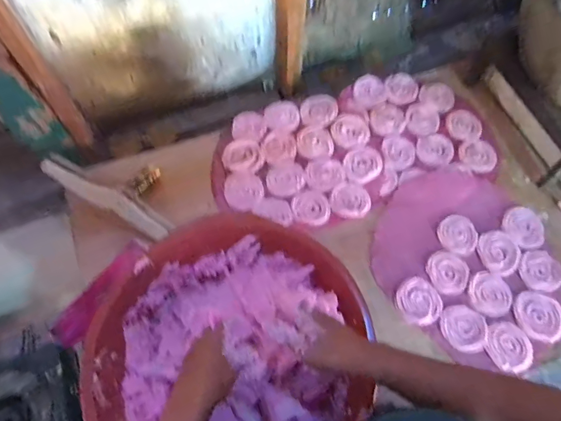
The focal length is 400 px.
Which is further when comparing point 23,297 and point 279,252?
point 23,297

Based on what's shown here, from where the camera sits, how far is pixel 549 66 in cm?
65.8

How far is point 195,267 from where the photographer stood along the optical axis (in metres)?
0.64

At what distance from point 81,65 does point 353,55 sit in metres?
0.66

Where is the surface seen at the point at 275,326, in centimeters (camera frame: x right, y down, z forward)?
(-0.5, 13.9, 47.4)

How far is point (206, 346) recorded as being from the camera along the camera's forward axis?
479 mm

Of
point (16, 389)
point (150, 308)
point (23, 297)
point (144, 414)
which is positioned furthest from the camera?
point (23, 297)

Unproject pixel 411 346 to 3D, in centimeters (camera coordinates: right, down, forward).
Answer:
(22.2, 22.9, 66.1)

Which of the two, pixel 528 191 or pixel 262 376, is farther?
pixel 528 191

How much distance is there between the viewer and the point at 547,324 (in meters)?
0.66

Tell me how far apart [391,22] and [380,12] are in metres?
0.05

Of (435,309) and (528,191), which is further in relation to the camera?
(528,191)

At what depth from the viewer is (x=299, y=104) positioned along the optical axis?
0.88m

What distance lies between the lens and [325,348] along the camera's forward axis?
0.44m

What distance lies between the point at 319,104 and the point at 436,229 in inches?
14.28

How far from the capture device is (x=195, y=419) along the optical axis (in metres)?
0.44

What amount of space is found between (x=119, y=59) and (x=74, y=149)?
0.695 ft

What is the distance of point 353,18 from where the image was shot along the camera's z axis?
987 mm

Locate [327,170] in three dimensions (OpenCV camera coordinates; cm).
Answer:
(9.5, -8.1, 80.3)

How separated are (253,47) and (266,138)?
21.5 centimetres

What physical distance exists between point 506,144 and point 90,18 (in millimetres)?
861

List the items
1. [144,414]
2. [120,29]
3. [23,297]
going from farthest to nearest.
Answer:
1. [23,297]
2. [120,29]
3. [144,414]

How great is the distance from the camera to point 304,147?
829 millimetres
